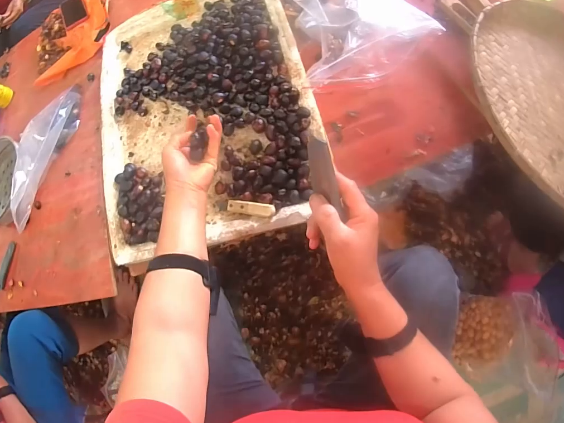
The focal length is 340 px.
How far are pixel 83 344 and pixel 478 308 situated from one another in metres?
1.32

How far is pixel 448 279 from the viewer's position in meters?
0.43

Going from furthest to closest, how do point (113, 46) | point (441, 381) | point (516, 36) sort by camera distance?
point (113, 46) > point (516, 36) > point (441, 381)

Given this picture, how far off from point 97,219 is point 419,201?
2.630 feet

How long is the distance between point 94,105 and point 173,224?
0.48m

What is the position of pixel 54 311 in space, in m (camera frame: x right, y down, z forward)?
(-0.853, 0.394, 1.052)

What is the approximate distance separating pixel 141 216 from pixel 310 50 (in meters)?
0.47

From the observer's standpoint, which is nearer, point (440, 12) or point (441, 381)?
point (441, 381)

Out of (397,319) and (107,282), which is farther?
(107,282)

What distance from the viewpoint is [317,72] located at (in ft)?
1.94

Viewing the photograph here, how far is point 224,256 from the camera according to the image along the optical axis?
1.00 m

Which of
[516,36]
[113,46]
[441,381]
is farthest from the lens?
[113,46]

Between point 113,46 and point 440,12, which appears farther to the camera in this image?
point 113,46

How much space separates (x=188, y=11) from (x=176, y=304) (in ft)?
2.23

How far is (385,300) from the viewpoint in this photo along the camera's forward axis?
0.37m

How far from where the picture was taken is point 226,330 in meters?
0.52

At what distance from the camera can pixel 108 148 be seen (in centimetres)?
65.7

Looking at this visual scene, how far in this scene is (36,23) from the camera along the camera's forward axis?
1.17 meters

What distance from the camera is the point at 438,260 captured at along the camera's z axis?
0.44 m

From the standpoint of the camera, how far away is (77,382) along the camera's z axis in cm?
107.1

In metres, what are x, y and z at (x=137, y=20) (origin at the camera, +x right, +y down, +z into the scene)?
(-0.360, -0.480, 0.711)

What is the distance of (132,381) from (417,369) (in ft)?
1.04

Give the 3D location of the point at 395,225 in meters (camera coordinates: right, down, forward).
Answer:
(0.320, 0.040, 0.932)
